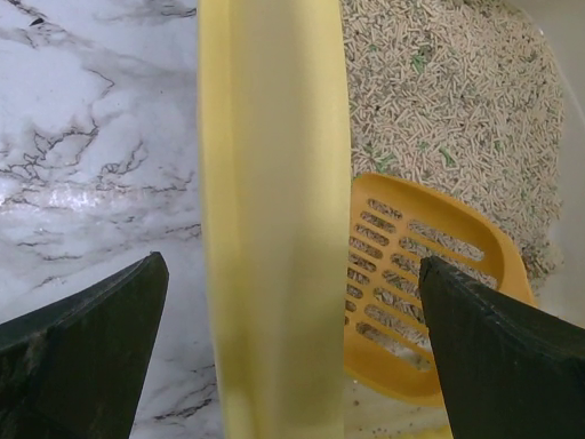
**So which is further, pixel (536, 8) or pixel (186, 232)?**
Pixel (536, 8) is deeper.

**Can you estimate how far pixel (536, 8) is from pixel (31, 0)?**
It comes to 32.4 centimetres.

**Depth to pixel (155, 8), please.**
I'd estimate 25.7 centimetres.

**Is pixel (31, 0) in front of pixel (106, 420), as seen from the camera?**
No

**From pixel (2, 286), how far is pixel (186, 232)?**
Around 9.3 centimetres, point to point.

